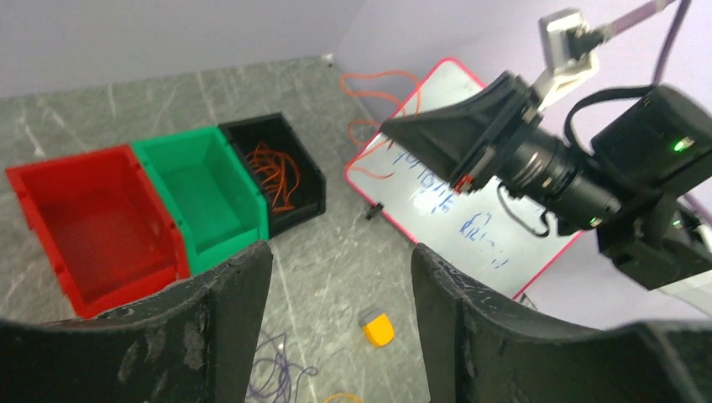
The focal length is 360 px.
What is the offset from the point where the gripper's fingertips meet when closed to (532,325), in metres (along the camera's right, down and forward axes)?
(0.038, 0.004, -0.085)

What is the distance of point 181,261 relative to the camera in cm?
44.1

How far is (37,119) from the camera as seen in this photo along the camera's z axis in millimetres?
482

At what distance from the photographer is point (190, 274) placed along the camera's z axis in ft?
1.501

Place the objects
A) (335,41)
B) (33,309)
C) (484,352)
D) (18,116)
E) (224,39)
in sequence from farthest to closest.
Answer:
(335,41) → (224,39) → (18,116) → (33,309) → (484,352)

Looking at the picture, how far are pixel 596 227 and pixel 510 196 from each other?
0.247 feet

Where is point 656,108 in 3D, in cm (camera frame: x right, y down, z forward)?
(21.1, -6.7, 25.1)

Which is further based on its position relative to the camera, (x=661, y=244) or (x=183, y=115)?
(x=183, y=115)

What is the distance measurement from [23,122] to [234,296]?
1.833 ft

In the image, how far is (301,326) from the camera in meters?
0.537

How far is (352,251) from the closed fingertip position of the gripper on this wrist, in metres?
0.507

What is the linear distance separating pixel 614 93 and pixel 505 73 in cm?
9.0

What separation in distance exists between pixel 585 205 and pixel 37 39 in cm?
63.6

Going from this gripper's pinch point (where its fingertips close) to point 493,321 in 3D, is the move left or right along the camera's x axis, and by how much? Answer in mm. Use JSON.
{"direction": "right", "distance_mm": 32}

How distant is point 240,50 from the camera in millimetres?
693

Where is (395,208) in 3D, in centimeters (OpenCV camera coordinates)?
(7.7, 0.9, 69.9)

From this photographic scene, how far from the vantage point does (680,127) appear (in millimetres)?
244

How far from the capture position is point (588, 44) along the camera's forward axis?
0.839 ft

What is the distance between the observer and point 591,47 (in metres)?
0.256

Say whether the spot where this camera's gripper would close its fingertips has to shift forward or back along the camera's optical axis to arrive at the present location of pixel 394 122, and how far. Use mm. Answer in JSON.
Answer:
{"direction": "forward", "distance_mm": 179}

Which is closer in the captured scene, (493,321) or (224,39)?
(493,321)

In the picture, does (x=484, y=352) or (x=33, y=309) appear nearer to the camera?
(x=484, y=352)

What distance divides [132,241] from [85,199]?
8.0cm

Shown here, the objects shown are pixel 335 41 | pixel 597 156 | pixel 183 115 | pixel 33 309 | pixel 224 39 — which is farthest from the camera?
pixel 335 41

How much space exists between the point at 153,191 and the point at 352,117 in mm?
500

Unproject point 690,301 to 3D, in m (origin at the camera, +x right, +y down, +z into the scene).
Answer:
(0.307, 0.090, 0.329)

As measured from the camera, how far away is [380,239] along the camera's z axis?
701 millimetres
